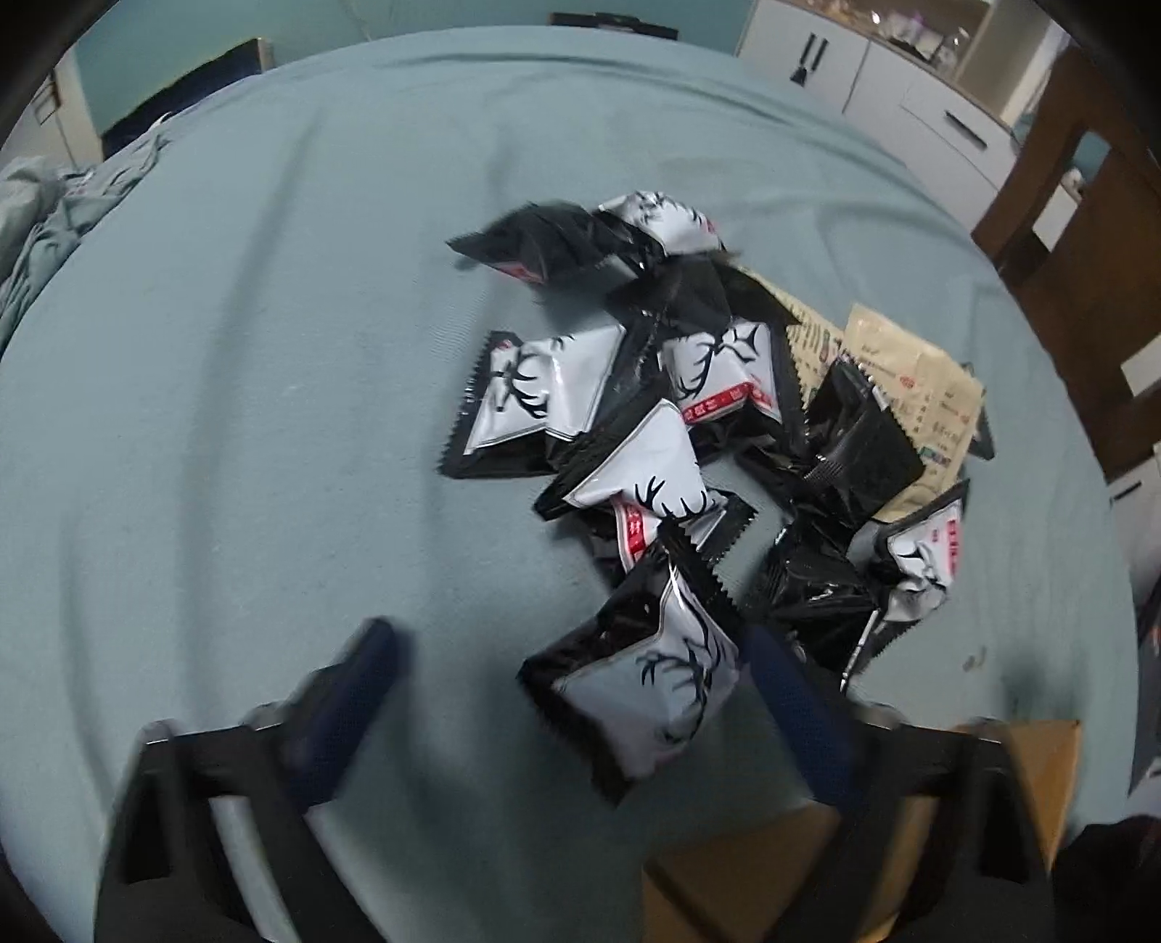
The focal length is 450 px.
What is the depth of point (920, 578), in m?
0.12
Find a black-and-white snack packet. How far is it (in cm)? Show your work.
Location: (635, 456)
Edges: (542, 492), (690, 442)
Size in the image = √((690 - 542)² + (492 - 442)²) = 156 px
Actual size ≈ 4.2 cm
Distance from the camera = focal length · actual size / size in the image = 450 · 4.2 / 156 = 12.1 cm
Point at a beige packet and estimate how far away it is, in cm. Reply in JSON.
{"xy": [937, 400], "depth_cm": 13.8}
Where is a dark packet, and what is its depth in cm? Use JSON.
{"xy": [630, 682], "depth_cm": 9.8}
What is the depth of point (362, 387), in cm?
14.3
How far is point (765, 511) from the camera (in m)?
0.15
